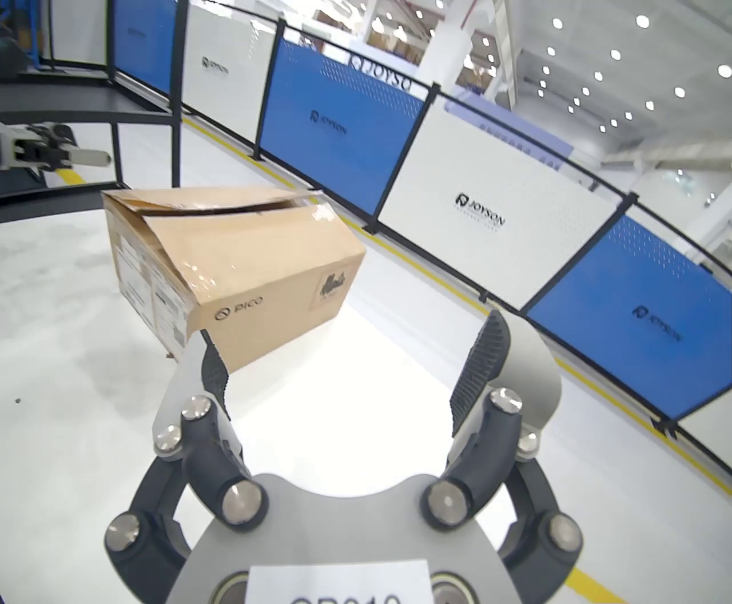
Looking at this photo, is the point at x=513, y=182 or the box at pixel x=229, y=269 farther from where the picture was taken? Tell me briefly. I'd go with the point at x=513, y=182.
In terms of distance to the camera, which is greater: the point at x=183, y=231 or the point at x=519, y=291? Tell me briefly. The point at x=519, y=291, by depth.
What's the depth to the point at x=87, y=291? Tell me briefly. Maybe 1.3 ft.
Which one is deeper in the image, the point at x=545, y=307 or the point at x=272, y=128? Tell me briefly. The point at x=272, y=128 is the farther one.
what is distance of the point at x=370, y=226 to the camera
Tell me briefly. 8.3 ft from the camera.
